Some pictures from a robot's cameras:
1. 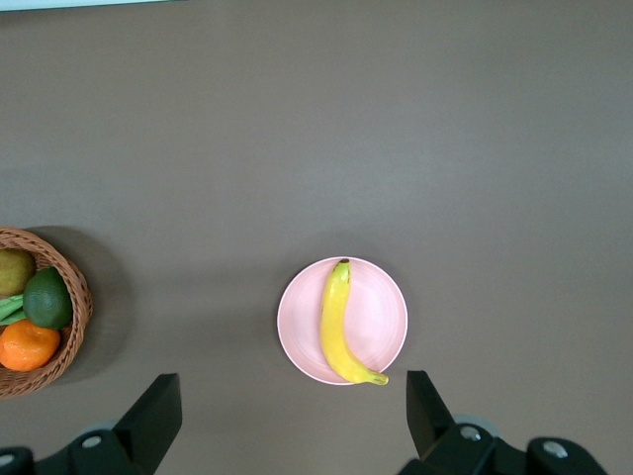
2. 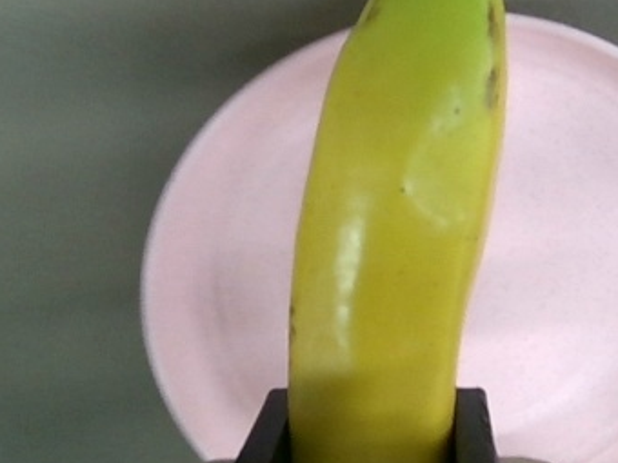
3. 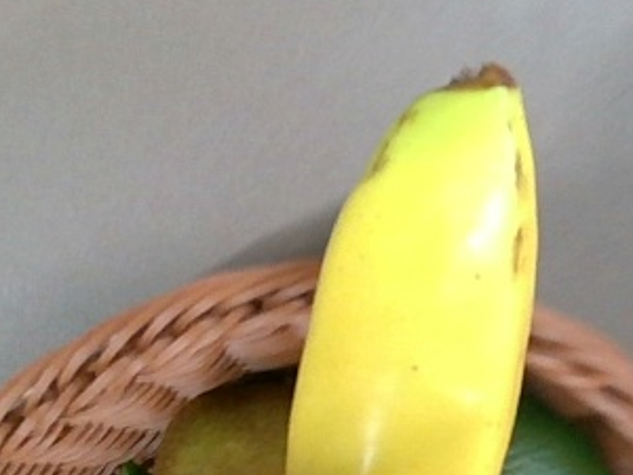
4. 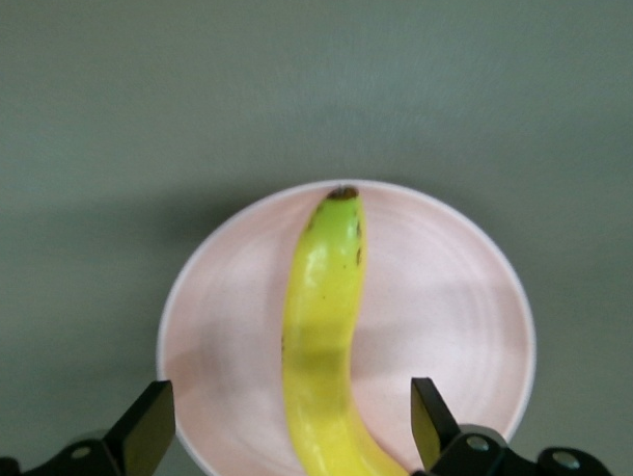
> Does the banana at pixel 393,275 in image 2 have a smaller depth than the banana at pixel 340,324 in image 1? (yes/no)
Yes
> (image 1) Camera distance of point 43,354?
Approx. 53.7 cm
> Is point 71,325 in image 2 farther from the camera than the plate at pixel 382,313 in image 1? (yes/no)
No
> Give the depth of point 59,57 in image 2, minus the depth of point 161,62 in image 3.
-4.2 cm
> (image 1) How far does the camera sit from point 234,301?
Approx. 60.0 cm
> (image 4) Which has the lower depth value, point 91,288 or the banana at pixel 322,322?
The banana at pixel 322,322
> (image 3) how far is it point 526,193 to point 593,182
Approx. 14.4 cm
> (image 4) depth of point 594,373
Approx. 24.2 cm
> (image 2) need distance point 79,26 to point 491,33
Approx. 15.0 cm
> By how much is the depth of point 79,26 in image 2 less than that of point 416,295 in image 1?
37.2 cm
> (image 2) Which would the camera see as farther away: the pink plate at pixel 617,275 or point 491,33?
The pink plate at pixel 617,275
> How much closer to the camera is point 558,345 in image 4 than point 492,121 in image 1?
34.5 cm
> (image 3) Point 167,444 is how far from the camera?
Approx. 23.8 cm
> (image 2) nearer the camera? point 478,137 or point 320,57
Point 478,137
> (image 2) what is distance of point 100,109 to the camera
Approx. 23.7 cm
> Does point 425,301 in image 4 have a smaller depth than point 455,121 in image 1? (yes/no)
Yes
